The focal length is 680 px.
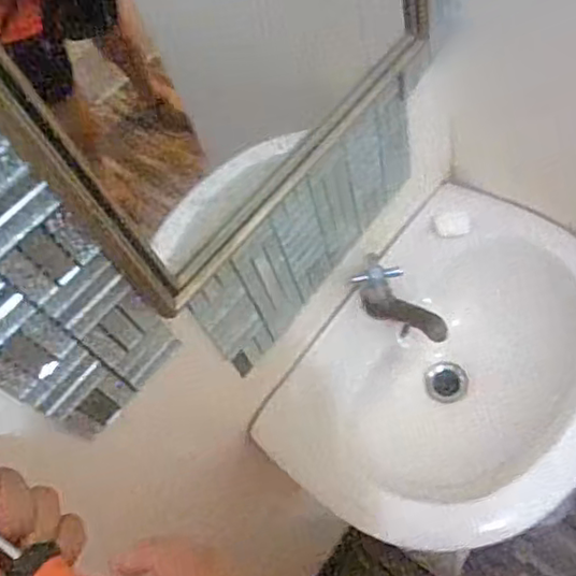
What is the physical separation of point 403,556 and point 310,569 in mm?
101

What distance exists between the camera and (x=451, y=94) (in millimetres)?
813

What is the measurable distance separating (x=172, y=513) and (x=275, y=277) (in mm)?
276

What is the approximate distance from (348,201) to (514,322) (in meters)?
0.301

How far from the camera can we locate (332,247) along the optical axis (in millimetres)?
700

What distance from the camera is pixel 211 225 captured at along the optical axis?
19.65 inches

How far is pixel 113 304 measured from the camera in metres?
0.475

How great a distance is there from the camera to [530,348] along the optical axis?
823 mm

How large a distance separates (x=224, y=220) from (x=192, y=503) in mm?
359

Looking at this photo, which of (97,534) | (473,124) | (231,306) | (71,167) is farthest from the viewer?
(473,124)

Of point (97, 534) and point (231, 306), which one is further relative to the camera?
point (97, 534)

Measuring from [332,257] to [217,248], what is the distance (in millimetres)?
229

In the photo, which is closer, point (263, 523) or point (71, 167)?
point (71, 167)

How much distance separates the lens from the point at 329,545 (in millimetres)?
735

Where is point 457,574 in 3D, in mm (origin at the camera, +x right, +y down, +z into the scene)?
(177, 296, 697)

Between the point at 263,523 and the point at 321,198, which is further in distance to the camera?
the point at 263,523

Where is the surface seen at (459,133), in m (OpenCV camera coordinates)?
(0.218, -0.196, 0.830)

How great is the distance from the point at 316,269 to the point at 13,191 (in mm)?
375

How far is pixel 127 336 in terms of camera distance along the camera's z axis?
50.2cm

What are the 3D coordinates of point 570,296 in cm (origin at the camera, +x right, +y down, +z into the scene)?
(34.4, 1.0, 78.8)

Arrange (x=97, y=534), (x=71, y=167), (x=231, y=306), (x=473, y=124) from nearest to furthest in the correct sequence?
1. (x=71, y=167)
2. (x=231, y=306)
3. (x=97, y=534)
4. (x=473, y=124)

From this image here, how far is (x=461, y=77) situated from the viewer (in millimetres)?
797

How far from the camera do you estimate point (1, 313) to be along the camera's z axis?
40.3 cm
